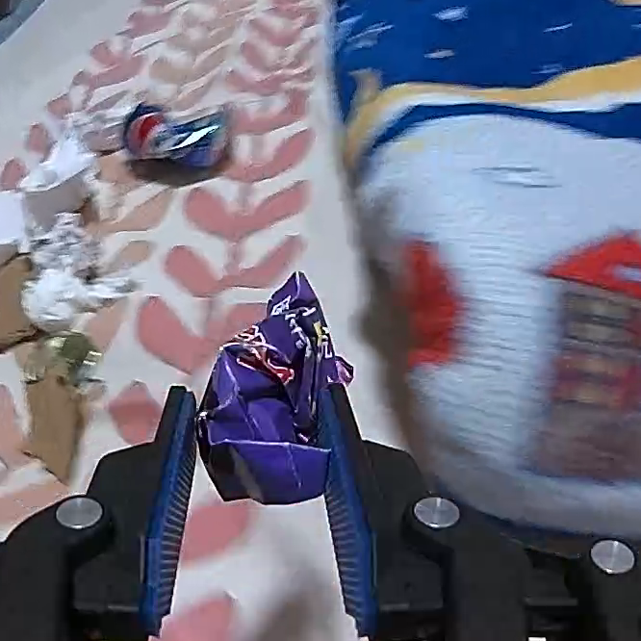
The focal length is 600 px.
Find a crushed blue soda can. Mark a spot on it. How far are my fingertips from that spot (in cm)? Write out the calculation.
Where the fingertips would meet: pixel (259, 425), depth: about 12.9 cm
Crushed blue soda can: pixel (187, 142), depth: about 51.2 cm
Forward = object depth - fingertip depth = 51.2 - 12.9 = 38.3 cm
Right of the fingertips: about -5.9 cm
Down from the fingertips: about -13.9 cm
Distance = sqrt(forward^2 + right^2 + down^2) = sqrt(38.3^2 + (-5.9)^2 + (-13.9)^2) = 41.2 cm
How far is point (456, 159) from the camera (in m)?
0.256
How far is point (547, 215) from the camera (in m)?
0.219
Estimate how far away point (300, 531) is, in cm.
25.2
